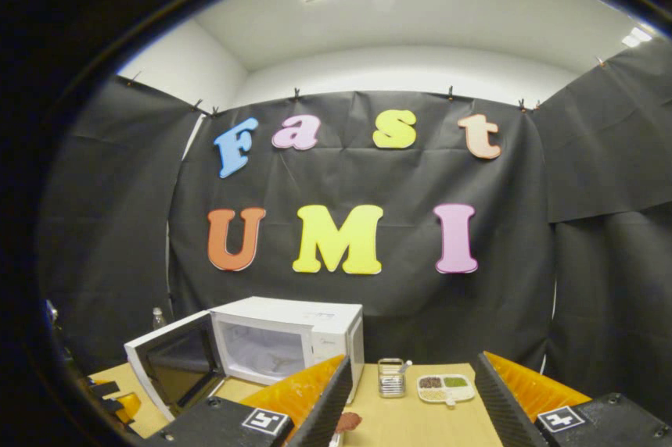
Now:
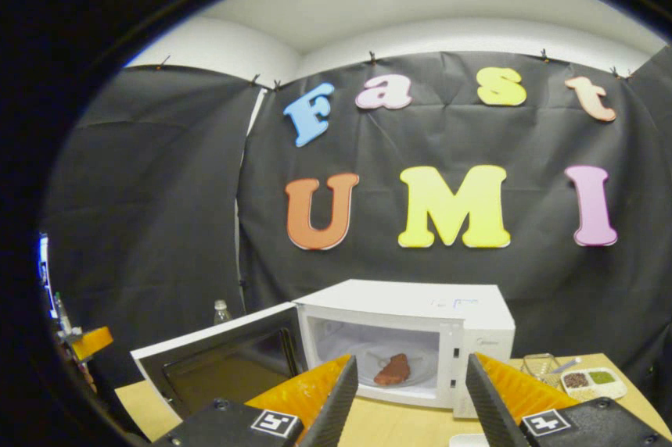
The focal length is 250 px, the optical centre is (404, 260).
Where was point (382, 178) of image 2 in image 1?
[284, 213]
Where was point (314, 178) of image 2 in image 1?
[231, 209]
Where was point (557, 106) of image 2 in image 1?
[442, 147]
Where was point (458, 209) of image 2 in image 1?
[340, 242]
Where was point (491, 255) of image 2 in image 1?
[366, 280]
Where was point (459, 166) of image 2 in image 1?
[345, 204]
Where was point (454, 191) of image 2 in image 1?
[338, 227]
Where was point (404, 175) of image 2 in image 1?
[300, 211]
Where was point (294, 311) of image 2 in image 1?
[209, 317]
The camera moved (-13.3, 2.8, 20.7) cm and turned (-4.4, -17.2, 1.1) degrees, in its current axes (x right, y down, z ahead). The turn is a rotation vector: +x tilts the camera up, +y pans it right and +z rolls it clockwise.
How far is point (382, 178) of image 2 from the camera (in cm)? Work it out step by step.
Same point in image 1: (284, 213)
Lens distortion: too large to triangulate
Depth ≈ 81.8 cm
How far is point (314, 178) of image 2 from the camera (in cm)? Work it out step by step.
Same point in image 1: (231, 209)
Lens distortion: too large to triangulate
Depth ≈ 84.3 cm
